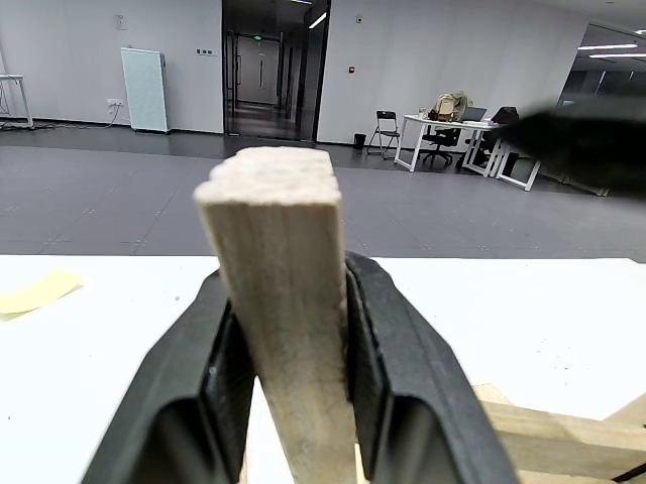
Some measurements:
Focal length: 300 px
more distant of the spot at pixel [27, 463] / the spot at pixel [529, 269] - The spot at pixel [529, 269]
more distant of the spot at pixel [623, 359] / the spot at pixel [446, 265] - The spot at pixel [446, 265]
more distant of the spot at pixel [38, 414] / the spot at pixel [424, 446] - The spot at pixel [38, 414]
the spot at pixel [91, 382] observed depth - 24 centimeters
direct distance the spot at pixel [27, 463]–the spot at pixel [38, 414] - 3 centimeters
